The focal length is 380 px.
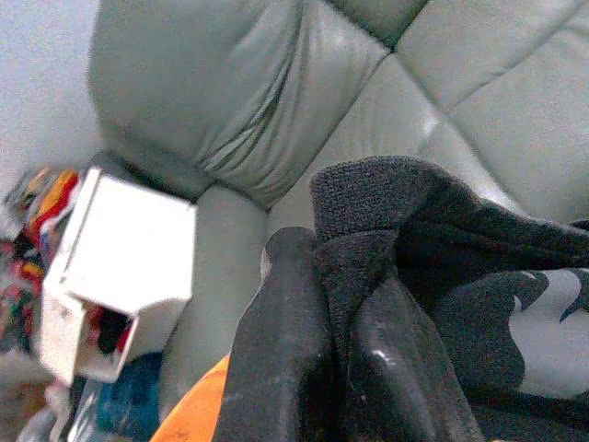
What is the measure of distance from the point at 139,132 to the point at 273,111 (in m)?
0.338

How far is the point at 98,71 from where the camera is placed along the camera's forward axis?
85.1 cm

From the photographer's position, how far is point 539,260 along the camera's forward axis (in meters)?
0.106

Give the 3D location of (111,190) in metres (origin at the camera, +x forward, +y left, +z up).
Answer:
(0.915, 0.461, 0.074)

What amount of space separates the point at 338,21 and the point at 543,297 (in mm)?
802

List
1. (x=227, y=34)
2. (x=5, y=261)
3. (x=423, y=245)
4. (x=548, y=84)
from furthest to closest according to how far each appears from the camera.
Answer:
(x=5, y=261), (x=227, y=34), (x=548, y=84), (x=423, y=245)

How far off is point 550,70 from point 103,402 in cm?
107.6

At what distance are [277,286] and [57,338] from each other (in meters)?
0.910

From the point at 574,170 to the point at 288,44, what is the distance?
0.591m

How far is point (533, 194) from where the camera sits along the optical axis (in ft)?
1.356

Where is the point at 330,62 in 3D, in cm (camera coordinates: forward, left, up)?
(78.0, -6.8, 33.2)

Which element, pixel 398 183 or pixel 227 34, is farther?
pixel 227 34

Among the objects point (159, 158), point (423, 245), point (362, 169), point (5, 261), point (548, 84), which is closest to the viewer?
point (362, 169)

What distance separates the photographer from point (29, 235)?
1172 millimetres

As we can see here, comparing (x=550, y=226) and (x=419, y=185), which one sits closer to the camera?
(x=419, y=185)

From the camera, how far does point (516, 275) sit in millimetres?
100

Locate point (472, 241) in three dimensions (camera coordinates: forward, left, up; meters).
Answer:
(0.093, -0.044, -0.005)

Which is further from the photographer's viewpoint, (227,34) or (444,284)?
(227,34)

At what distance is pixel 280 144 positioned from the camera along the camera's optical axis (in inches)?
33.58

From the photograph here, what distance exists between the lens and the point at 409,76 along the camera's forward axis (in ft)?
2.238

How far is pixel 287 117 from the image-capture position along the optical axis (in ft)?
2.713

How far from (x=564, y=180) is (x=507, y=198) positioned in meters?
0.059

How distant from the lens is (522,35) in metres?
0.489
